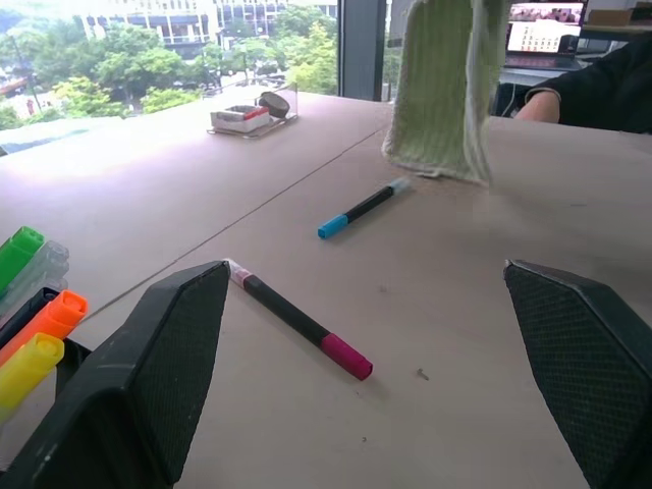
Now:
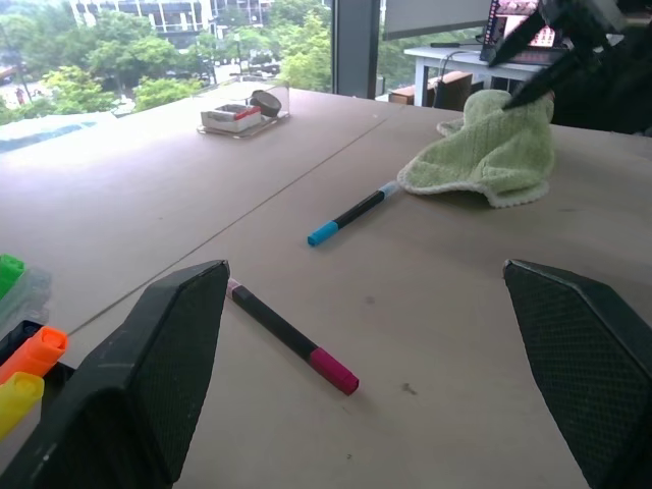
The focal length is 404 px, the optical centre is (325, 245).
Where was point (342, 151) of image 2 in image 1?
[350, 150]
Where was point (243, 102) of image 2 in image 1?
[252, 102]
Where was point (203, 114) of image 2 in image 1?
[212, 115]
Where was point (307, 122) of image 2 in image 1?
[314, 124]
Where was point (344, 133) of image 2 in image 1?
[352, 134]
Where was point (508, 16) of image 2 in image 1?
[514, 23]
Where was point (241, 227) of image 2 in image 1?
[251, 221]
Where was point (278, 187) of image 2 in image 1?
[287, 184]
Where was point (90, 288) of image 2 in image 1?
[100, 278]
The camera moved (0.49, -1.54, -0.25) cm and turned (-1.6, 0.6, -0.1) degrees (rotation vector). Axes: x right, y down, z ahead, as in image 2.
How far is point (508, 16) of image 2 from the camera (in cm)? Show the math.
In image 1: (514, 23)
Lens distortion: small
Without the rotation = (514, 23) rotated by (1.6, -0.6, 0.1) degrees = (512, 10)
Disparity in y = 10 - 16 = -6 px, too small to triangulate
Depth by eye ~ 114.2 cm
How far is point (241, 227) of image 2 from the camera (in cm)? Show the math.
In image 1: (251, 221)
Lens distortion: small
Without the rotation = (251, 221) rotated by (1.6, -0.6, 0.1) degrees = (247, 209)
Disparity in y = 209 - 227 = -18 px
Pixels from centre = 209 - 245 = -36 px
Depth = (focal length * move down - pixels from centre * move ahead) / disparity = (404 * (-1.54) - (-36) * (-0.25)) / (-18) = (-622.16 - 9) / (-18) = -631.16 / (-18) = 35.1 cm
